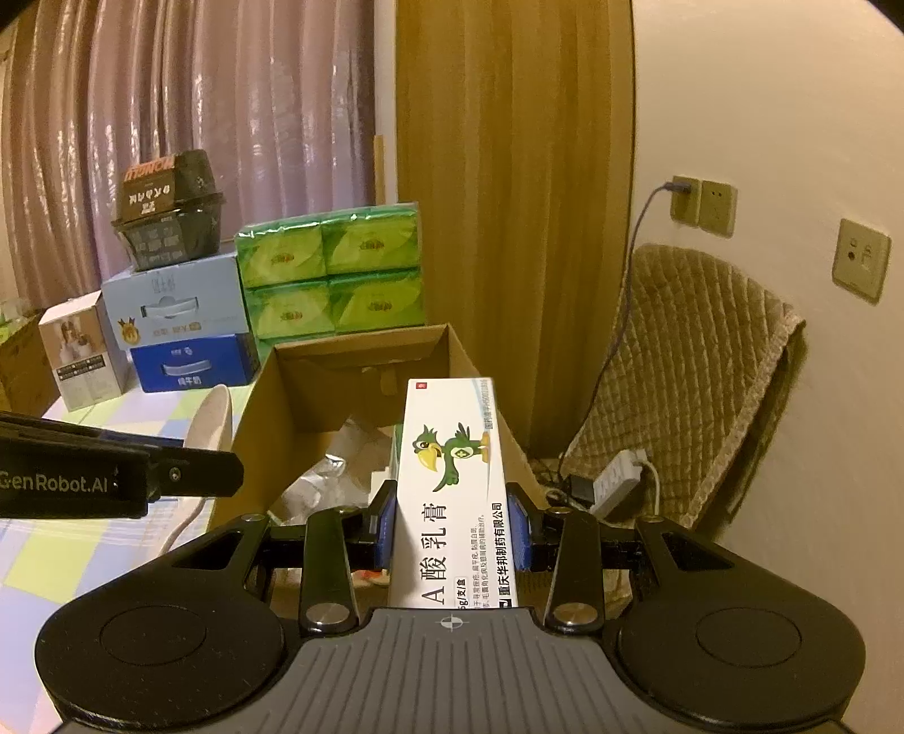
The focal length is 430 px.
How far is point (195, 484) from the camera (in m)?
0.14
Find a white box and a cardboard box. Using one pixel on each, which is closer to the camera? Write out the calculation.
White box: at (453, 536), depth: about 12.1 cm
Cardboard box: at (192, 299), depth: about 56.4 cm
Compare the depths: 12.1 < 56.4
Answer: white box
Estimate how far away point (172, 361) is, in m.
0.61
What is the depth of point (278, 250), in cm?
54.3
